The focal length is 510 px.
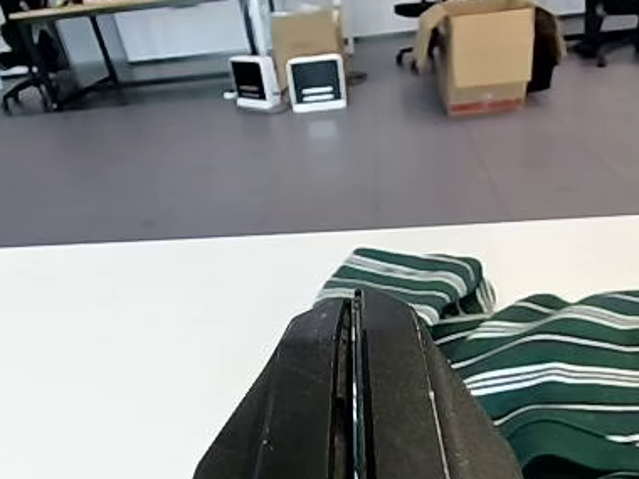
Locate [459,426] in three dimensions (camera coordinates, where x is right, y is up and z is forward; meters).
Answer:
(0.017, -0.023, 0.060)

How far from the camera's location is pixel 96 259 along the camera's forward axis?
0.504 meters

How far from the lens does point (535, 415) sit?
0.230m

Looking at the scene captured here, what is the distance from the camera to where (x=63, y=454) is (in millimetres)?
294

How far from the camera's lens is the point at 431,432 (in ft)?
0.194

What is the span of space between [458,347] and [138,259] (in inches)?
13.15

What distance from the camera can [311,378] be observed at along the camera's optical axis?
68 millimetres

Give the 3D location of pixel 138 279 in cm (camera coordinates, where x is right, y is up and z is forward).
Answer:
(-16.5, -3.7, 46.0)

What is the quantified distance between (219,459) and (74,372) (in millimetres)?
353

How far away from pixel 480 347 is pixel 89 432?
243mm

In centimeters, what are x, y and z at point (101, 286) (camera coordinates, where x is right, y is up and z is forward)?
(-19.8, -4.3, 45.8)

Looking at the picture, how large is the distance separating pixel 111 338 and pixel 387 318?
1.183 ft

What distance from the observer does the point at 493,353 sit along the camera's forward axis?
0.879 ft

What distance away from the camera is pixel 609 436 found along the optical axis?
0.219 meters

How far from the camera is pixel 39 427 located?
1.040 ft

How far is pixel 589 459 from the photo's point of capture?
21.1 centimetres
